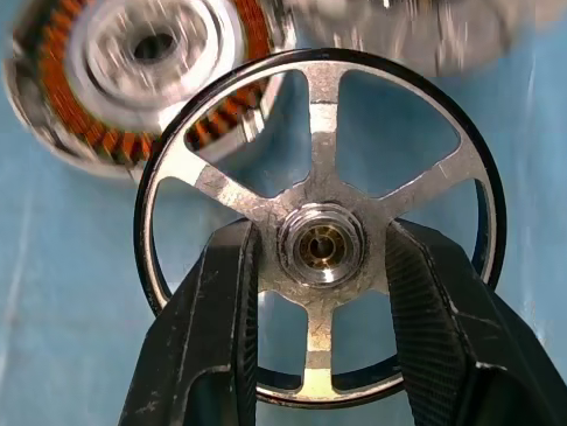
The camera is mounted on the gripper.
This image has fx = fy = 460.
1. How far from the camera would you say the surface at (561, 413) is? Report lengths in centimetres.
roughly 5.7 cm
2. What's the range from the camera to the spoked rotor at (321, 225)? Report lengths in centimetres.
roughly 9.6 cm
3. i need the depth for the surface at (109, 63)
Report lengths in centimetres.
roughly 15.0 cm
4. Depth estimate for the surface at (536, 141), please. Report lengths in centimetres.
roughly 17.6 cm
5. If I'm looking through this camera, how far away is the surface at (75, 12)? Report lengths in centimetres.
roughly 15.2 cm
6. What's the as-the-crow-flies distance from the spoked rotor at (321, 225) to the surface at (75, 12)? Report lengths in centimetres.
roughly 12.2 cm
